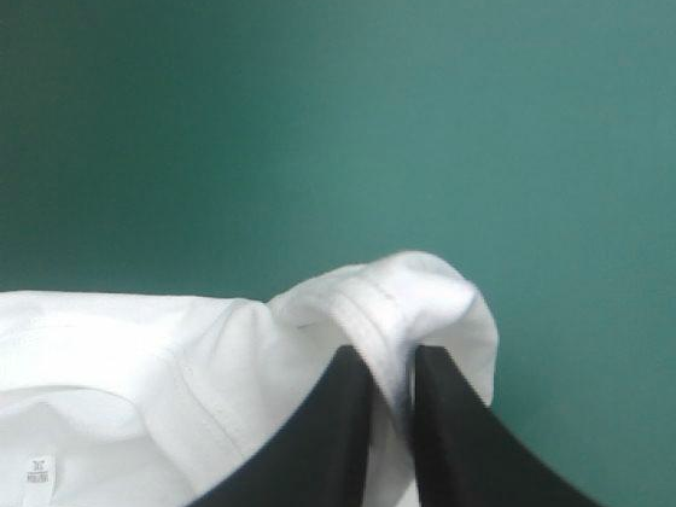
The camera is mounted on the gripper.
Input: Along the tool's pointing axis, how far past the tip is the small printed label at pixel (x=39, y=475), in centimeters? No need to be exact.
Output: 5
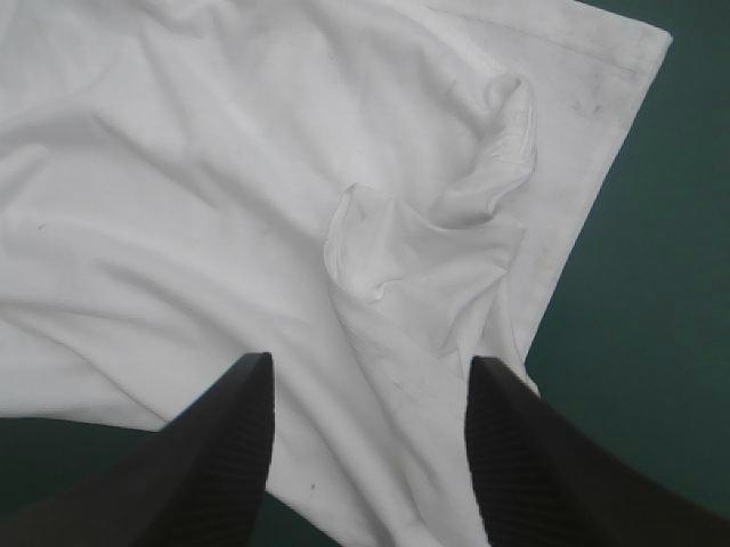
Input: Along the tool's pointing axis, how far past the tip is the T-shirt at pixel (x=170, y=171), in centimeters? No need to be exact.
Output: 21
